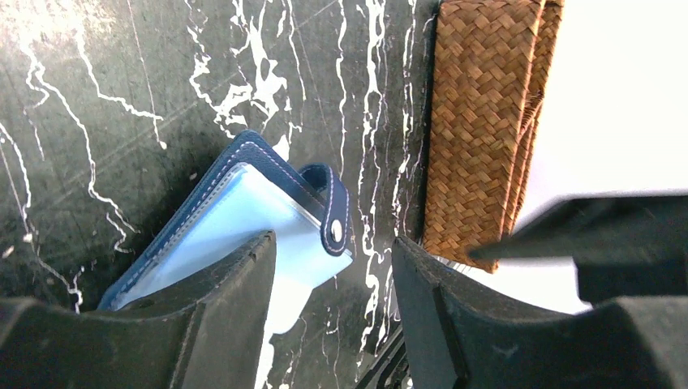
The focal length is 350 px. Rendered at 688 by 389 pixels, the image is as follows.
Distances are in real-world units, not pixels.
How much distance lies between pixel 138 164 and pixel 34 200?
30 mm

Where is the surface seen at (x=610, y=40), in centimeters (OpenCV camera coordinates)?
(37.6, -21.8, 47.7)

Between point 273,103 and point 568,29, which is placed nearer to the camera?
point 273,103

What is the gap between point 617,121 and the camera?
0.499 metres

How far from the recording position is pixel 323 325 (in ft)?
0.835

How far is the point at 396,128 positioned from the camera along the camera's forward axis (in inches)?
11.16

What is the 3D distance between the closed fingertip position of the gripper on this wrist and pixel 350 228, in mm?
108

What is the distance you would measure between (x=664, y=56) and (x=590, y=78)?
0.079 m

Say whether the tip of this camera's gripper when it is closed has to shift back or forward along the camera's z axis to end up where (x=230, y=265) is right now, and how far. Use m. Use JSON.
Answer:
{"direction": "back", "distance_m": 0.047}

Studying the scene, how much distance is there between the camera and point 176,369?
0.060 m

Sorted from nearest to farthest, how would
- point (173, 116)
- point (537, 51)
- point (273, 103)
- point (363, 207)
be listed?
point (173, 116) → point (273, 103) → point (363, 207) → point (537, 51)

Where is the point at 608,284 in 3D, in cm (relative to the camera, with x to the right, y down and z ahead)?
(14.0, 4.5, 18.0)

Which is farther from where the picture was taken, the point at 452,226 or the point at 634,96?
the point at 634,96

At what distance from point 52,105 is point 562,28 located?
0.614 meters

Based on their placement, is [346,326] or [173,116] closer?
[173,116]

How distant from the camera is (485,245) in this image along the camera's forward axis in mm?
164

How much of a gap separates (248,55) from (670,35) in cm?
57.1

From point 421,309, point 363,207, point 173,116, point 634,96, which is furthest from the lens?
point 634,96

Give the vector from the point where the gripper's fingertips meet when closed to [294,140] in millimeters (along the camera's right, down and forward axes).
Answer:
(-20, -48, 34)

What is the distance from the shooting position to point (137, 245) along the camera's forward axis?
0.126m

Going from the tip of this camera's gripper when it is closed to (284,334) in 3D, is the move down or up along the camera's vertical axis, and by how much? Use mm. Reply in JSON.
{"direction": "down", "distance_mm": 67}

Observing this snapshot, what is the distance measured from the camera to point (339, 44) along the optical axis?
0.198m

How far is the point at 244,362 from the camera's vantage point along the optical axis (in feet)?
0.333

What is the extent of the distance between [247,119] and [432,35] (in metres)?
0.220

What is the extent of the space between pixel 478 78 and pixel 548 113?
330mm

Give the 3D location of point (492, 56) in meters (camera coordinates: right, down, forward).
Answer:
(0.125, -0.114, 0.280)

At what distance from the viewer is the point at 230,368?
8.8cm
